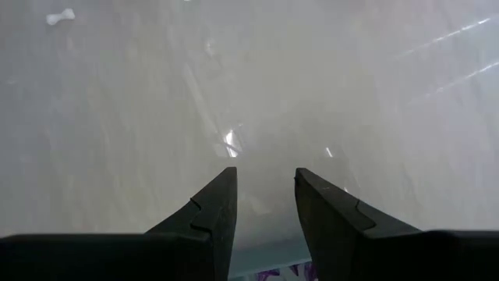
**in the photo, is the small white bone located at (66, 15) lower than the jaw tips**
No.

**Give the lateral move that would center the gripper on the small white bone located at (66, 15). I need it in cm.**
Estimate: 17.7 centimeters to the left.

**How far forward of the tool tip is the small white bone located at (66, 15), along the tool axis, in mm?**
159 millimeters forward.

